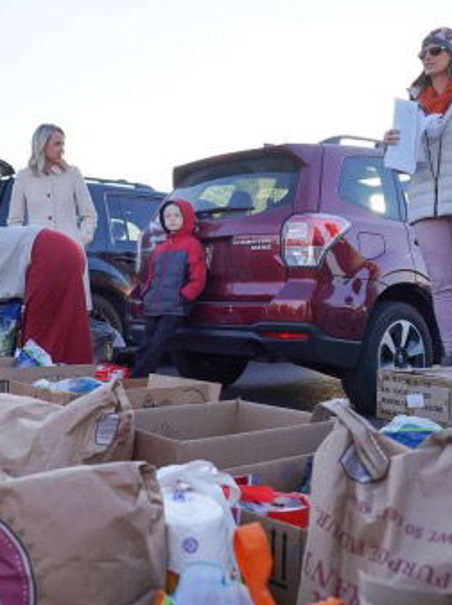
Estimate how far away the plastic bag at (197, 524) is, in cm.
162.3
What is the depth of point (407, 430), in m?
2.246
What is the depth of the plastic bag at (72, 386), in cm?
322.7
